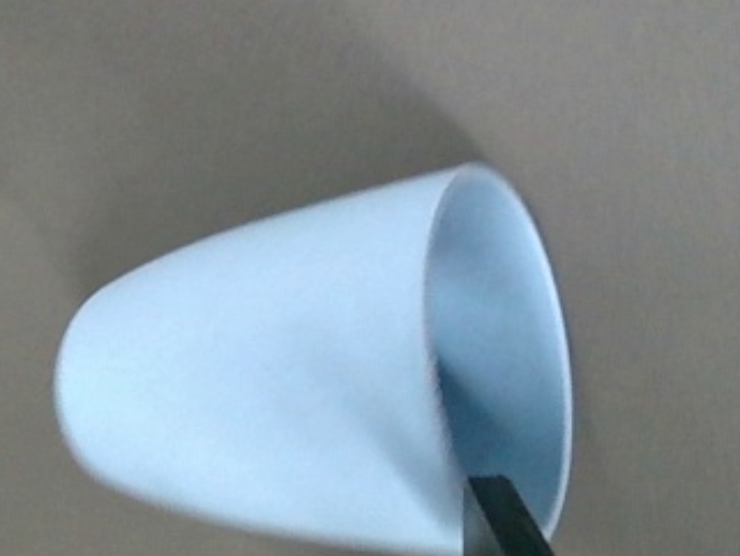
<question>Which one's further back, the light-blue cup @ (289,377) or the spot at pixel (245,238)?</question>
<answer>the spot at pixel (245,238)</answer>
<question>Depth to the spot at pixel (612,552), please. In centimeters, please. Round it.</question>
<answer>24 centimeters</answer>
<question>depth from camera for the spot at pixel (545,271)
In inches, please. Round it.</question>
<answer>8 inches</answer>
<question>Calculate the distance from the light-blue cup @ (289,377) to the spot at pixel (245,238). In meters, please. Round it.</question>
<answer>0.05 meters</answer>
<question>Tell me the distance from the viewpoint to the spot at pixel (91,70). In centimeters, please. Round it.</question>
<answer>24 centimeters</answer>
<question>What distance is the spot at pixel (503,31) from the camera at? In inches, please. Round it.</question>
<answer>8 inches</answer>
